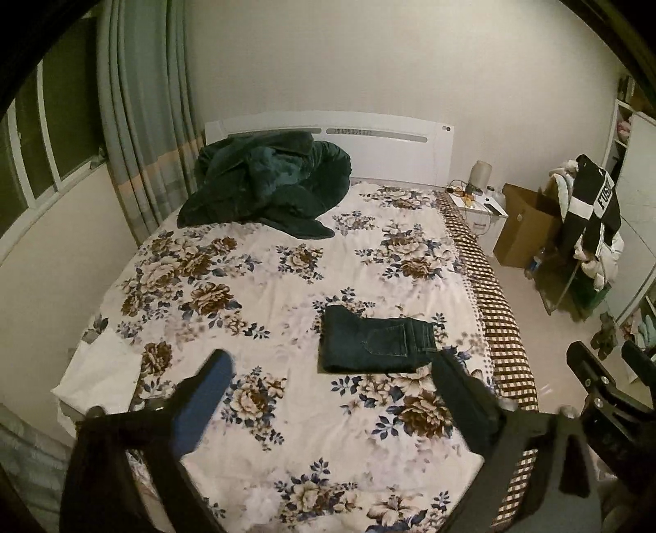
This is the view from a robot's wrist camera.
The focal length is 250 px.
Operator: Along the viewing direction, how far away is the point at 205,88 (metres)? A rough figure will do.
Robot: Estimated at 1.54 metres.
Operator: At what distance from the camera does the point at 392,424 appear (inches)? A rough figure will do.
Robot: Roughly 26 inches.
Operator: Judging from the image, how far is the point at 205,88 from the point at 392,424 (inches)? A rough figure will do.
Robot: Close to 103 inches.
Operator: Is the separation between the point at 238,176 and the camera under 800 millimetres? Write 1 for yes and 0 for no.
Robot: 0
